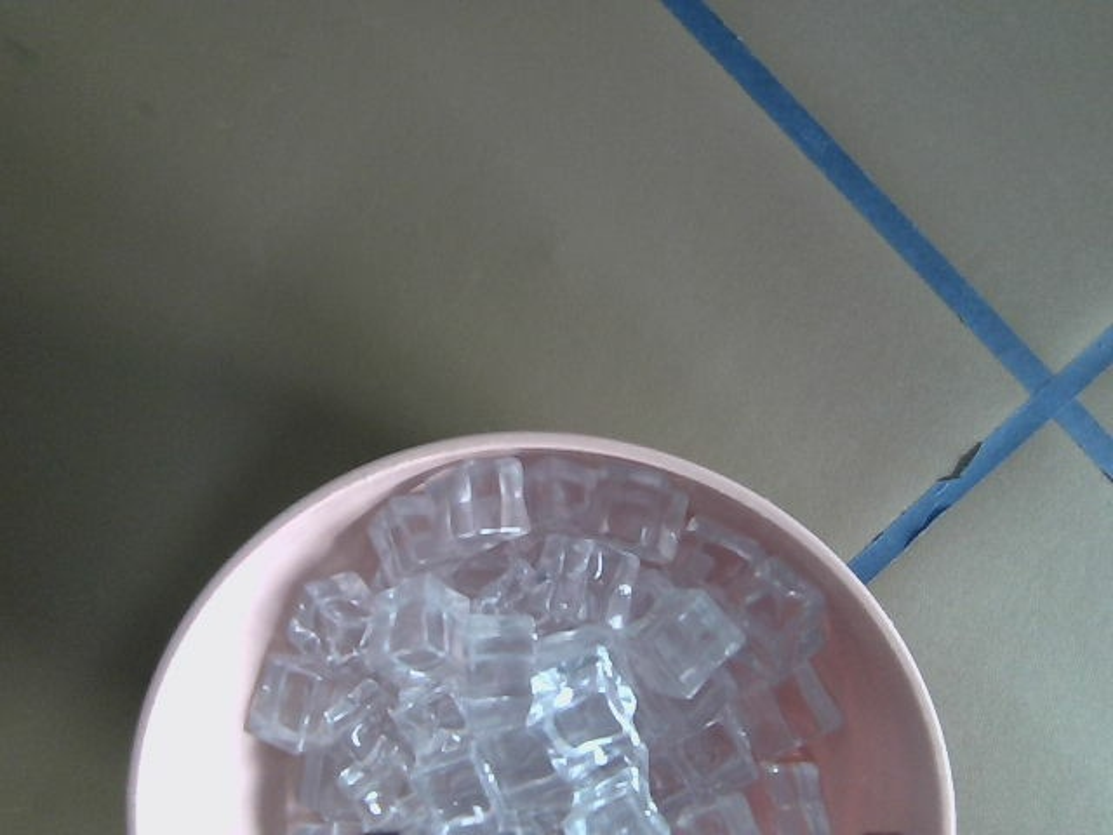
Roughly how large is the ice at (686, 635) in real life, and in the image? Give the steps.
True size ≈ 3.0 cm
Opposite edges: (640, 682), (716, 606)
Size in the image = √((716 − 640)² + (682 − 606)²) = 107 px
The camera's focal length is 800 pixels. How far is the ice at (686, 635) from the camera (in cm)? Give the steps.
Depth = focal length × true size ÷ size in the image = 800 × 3.0 ÷ 107 = 22.4 cm
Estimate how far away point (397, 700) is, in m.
0.235
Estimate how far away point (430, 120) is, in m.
0.277
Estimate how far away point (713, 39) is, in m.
0.272
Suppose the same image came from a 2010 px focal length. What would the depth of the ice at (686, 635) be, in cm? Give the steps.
Depth = focal length × true size ÷ size in the image = 2010 × 3.0 ÷ 107 = 56.4 cm
